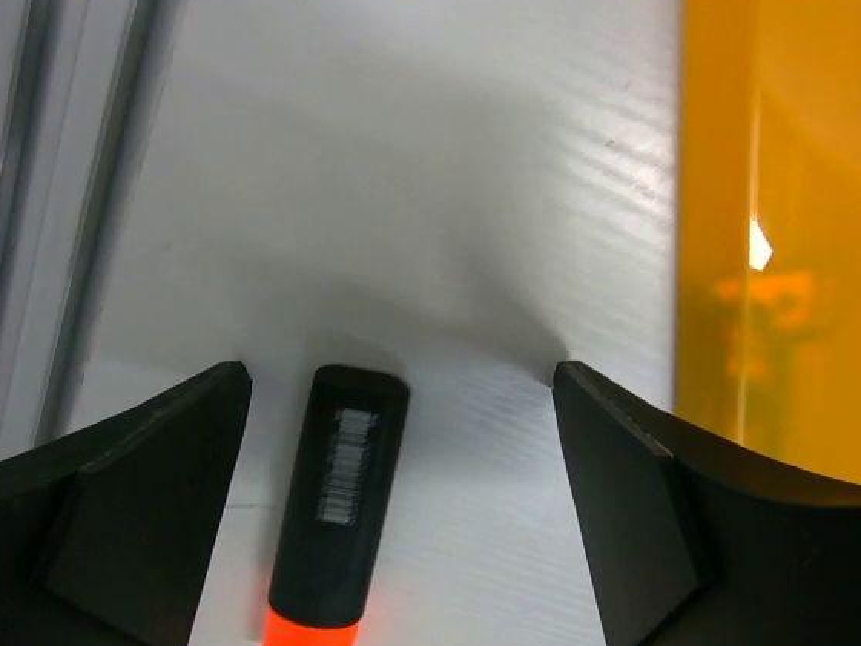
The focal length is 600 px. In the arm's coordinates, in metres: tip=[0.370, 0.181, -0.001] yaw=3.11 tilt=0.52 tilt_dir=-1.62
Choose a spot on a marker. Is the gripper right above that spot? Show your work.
Marker: pixel (355, 407)
Where the gripper would land: (399, 373)
Error right in the image ≈ -0.010 m
Error up in the image ≈ -0.003 m
Image right, in the arm's axes = (cos(yaw), sin(yaw)) = (cos(3.11), sin(3.11)) = (-1.000, 0.032)
Image up, in the arm's axes = (-sin(yaw), cos(yaw)) = (-0.032, -1.000)
Move = error right * image right + error up * image up = -0.010 * (-1.000, 0.032) + (-0.003) * (-0.032, -1.000) = (0.010, 0.003) m
Goal = tip + move = (0.370, 0.181) + (0.010, 0.003) = (0.380, 0.184) m
Length of the move = sqrt(0.010^2 + 0.003^2) = 0.010 m
Lined up (within 0.02 m)? 0.010 < 0.02, so yes
